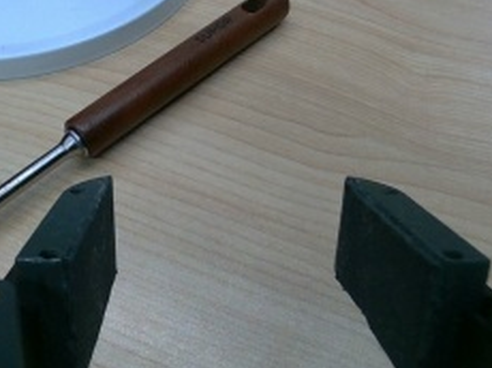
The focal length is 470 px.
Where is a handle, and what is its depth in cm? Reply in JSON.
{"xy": [159, 84], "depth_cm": 19.2}
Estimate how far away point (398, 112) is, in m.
0.20
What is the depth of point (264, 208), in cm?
17.4
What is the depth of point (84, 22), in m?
0.22
